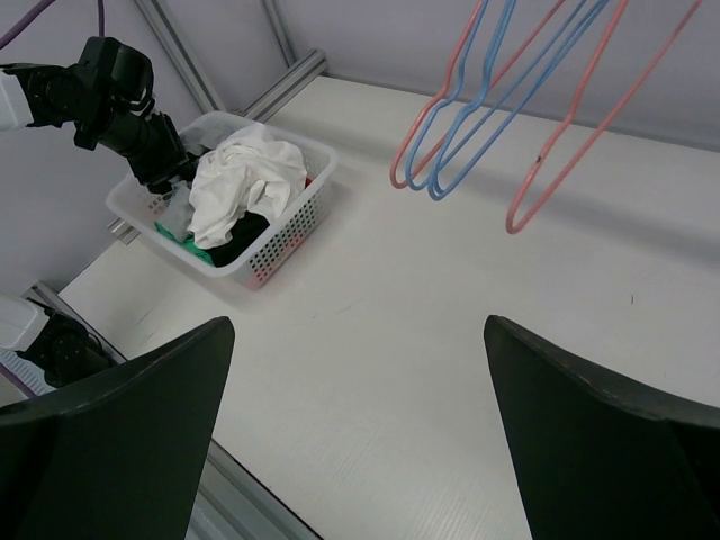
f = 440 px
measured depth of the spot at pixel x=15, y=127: 443 mm
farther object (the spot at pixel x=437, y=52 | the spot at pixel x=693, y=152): The spot at pixel x=437, y=52
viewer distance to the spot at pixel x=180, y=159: 634 mm
